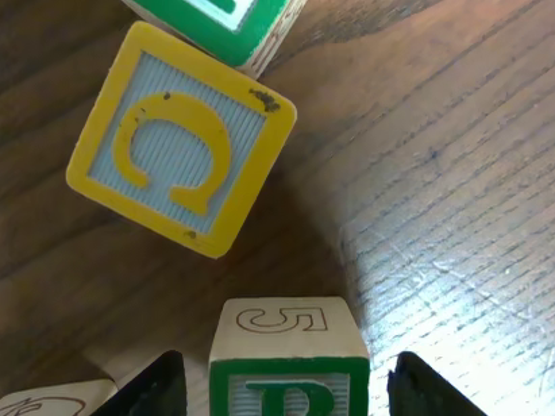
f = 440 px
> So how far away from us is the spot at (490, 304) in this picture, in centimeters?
Its depth is about 10.9 centimeters.
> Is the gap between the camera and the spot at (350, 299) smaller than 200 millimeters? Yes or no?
Yes.
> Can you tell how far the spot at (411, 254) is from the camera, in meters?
The spot at (411, 254) sits about 0.106 meters away.
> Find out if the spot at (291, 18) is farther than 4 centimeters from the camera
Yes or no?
Yes.
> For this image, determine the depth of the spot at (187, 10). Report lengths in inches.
I'd say 2.6 inches.
